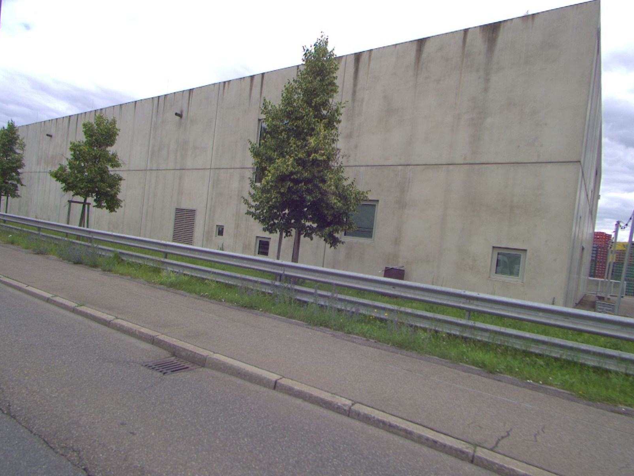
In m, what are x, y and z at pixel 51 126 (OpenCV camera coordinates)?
(-19.04, -7.70, 28.00)

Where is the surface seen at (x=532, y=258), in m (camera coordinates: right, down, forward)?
(5.31, 0.47, 9.69)

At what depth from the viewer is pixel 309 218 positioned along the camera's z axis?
1002 cm

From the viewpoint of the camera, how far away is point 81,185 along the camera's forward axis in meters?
15.5

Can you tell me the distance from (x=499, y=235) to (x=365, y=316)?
4.97m

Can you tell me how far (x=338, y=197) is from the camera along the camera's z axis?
32.9 feet

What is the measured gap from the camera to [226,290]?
8.92m

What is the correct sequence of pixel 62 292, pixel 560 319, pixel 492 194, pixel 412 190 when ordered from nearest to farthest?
1. pixel 560 319
2. pixel 62 292
3. pixel 492 194
4. pixel 412 190

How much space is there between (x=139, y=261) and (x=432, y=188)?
8644 millimetres

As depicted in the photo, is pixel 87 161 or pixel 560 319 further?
pixel 87 161

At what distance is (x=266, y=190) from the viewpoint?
9.93 meters

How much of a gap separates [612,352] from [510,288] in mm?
3447

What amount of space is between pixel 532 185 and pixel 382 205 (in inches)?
161

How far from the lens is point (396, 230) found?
1183 cm

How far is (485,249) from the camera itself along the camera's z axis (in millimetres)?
10344

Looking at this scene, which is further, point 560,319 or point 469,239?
point 469,239

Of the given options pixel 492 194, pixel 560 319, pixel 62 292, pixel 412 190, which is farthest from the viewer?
pixel 412 190

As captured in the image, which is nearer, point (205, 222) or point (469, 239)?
point (469, 239)

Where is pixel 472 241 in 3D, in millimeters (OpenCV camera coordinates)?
(4166, 92, 10558)

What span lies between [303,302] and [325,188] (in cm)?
268

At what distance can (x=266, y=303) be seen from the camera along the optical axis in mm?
7614

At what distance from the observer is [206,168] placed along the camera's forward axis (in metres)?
17.3

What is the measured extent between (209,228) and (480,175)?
1113cm
